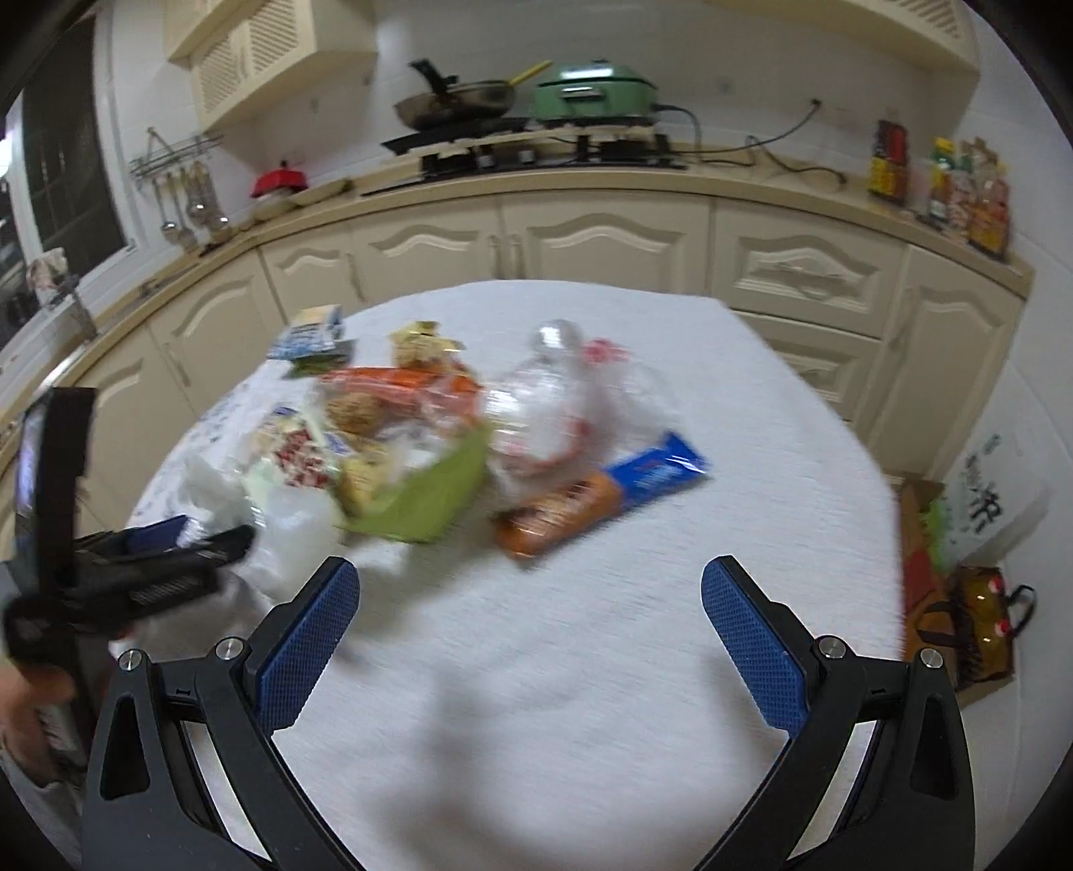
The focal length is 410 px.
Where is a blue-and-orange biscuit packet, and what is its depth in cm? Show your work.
Position in the image: (597, 490)
Edges: (588, 474), (609, 516)
Size in the image = √((609 − 588)² + (516 − 474)²) = 47 px
True size ≈ 2.2 cm
Depth = focal length × true size ÷ size in the image = 410 × 2.2 ÷ 47 = 19.2 cm
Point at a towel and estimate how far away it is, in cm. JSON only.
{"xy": [604, 671], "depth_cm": 14.2}
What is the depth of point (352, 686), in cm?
14.9
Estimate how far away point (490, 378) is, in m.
0.288
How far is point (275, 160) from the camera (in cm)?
125.8
